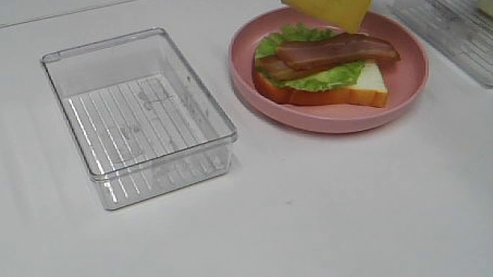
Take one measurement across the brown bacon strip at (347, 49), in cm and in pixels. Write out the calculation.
Actual size ≈ 12.2 cm
Opposite edges: (281, 60), (390, 43)
Size in pixels = √((390 − 281)² + (60 − 43)²) = 110 px
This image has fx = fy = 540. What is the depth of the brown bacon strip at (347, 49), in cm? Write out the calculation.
Distance = focal length × actual size / size in pixels = 540 × 12.2 / 110 = 59.9 cm
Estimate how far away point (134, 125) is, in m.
0.546
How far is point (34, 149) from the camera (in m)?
0.523
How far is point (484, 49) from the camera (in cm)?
57.1
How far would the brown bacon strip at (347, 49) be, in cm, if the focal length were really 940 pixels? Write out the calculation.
Distance = focal length × actual size / size in pixels = 940 × 12.2 / 110 = 104.3 cm
